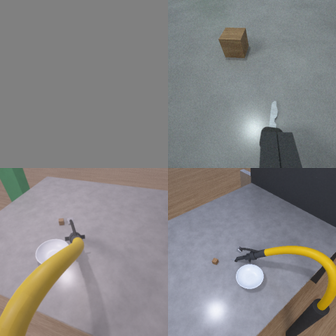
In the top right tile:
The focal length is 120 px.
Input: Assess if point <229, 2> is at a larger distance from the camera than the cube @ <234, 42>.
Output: yes
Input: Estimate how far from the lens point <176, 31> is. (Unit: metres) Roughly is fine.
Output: 0.26 m from the camera.
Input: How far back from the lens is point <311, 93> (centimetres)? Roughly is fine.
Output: Roughly 13 cm from the viewpoint.
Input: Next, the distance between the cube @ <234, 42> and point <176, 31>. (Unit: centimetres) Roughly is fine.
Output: approx 17 cm
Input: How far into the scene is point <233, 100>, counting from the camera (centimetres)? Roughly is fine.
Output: Estimated at 14 cm.
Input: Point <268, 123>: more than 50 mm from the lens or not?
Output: yes
